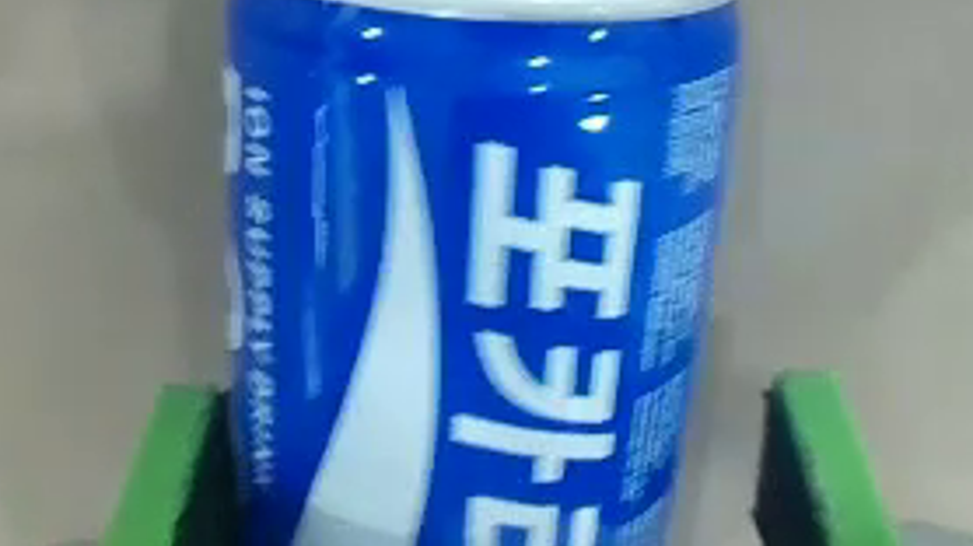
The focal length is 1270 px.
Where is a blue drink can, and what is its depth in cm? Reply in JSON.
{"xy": [477, 78], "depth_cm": 10.6}
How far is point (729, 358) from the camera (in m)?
0.169
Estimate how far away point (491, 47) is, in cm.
10.6
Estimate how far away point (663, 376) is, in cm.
12.1
